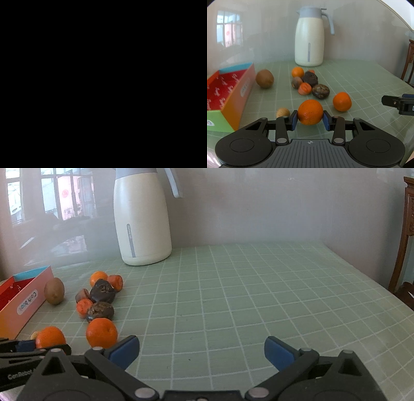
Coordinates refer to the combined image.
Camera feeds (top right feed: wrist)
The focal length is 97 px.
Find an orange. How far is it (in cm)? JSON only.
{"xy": [310, 111], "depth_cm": 12.5}
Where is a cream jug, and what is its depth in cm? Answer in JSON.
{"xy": [309, 42], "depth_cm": 34.1}
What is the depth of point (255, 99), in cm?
20.7
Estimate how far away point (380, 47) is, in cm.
54.6
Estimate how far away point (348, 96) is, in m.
0.17
